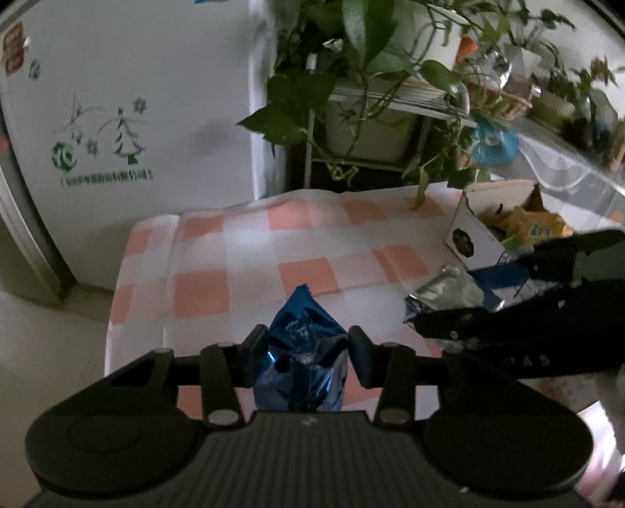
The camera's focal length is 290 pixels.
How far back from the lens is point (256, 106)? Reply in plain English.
Point (256, 106) lies at roughly 311 millimetres from the camera.
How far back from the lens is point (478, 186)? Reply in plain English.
Point (478, 186) lies at roughly 305 millimetres from the camera.
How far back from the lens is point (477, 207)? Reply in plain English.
Point (477, 207) lies at roughly 327 millimetres from the camera.
